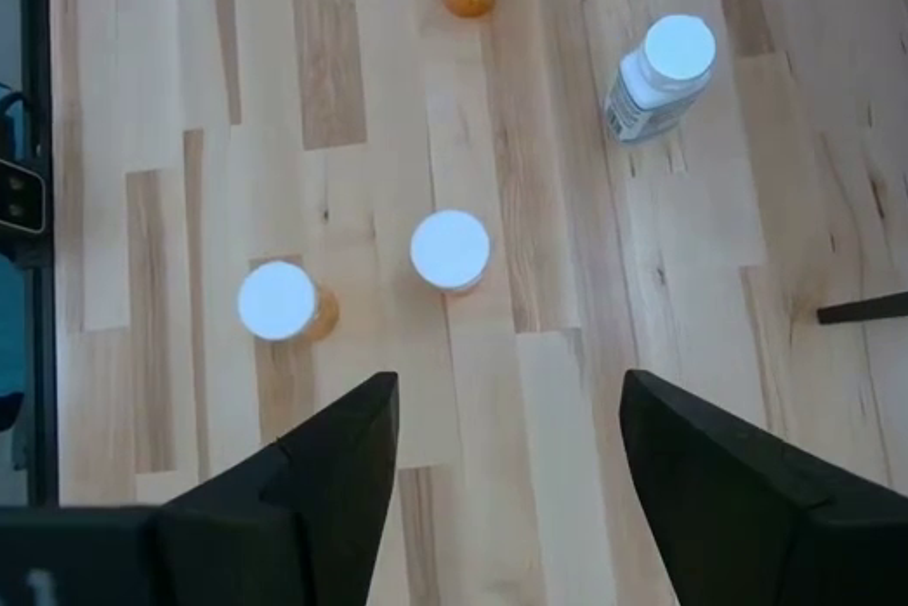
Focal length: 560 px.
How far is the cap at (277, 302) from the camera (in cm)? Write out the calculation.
Actual size ≈ 4.5 cm
Opposite edges: (277, 261), (277, 339)
Size in pixels = 339 − 261 = 78 px
Distance from the camera = focal length × actual size ÷ size in pixels = 560 × 4.5 ÷ 78 = 32.3 cm
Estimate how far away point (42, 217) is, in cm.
38.7
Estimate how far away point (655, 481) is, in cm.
9.1
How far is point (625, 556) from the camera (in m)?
0.359
